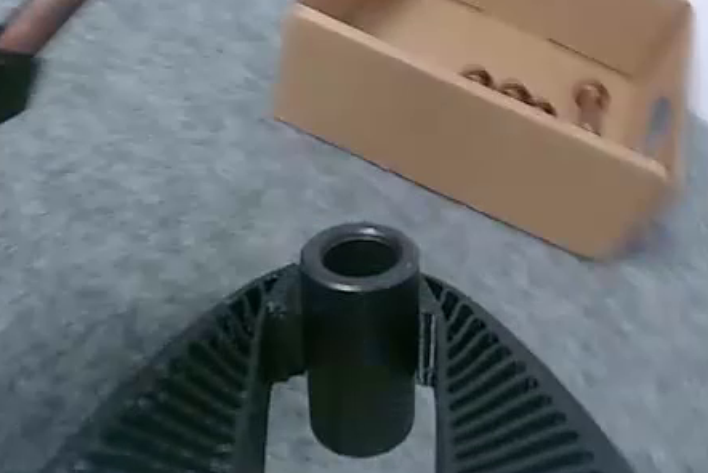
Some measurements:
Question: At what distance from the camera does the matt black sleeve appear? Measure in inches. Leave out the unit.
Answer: 5

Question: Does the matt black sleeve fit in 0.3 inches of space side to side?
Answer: nope

